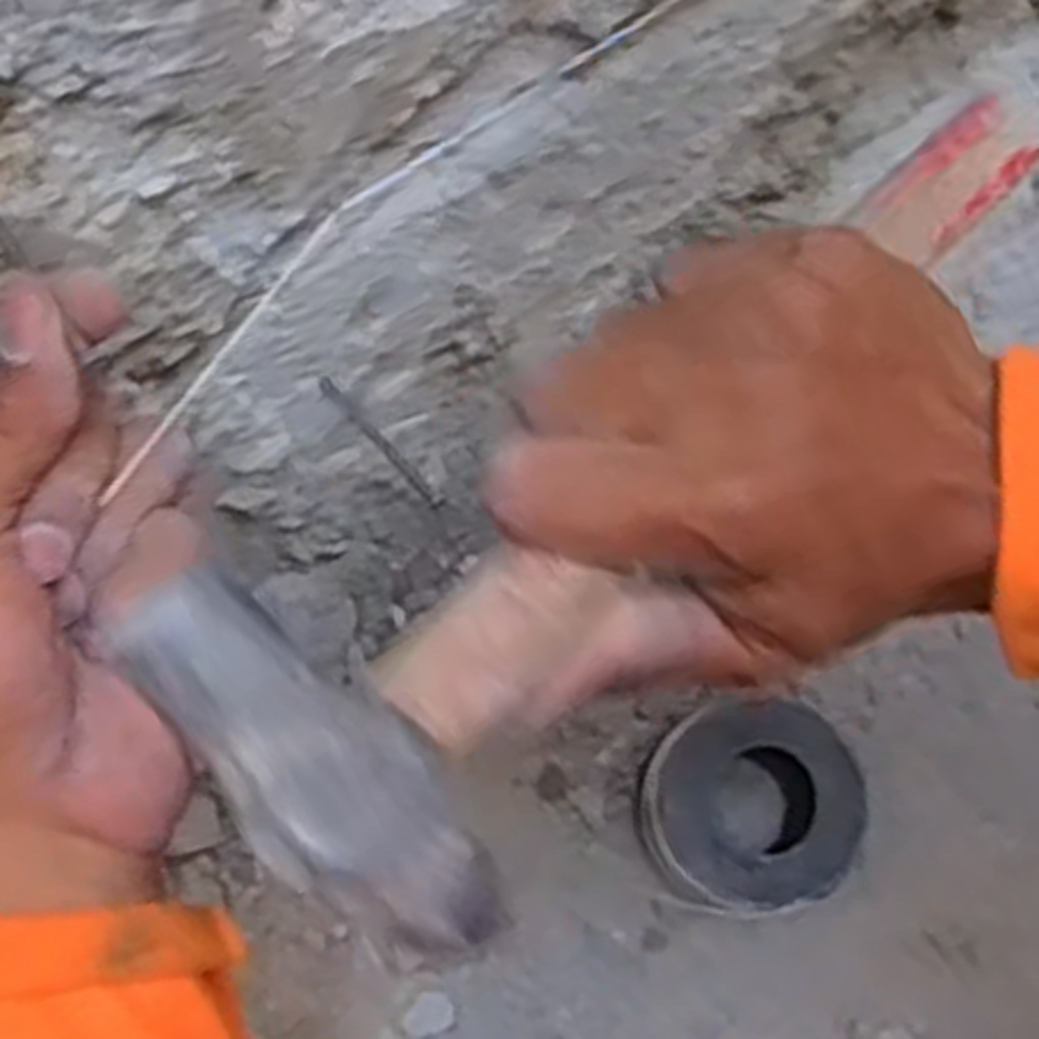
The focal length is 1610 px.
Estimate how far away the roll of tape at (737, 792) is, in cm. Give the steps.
Edge pixels: (634, 805), (868, 805)
Physical size: about 9.6 cm
Size in pixels = 868 - 634 = 234 px
Distance from the camera = focal length * physical size / size in pixels = 1610 * 9.6 / 234 = 66.1 cm
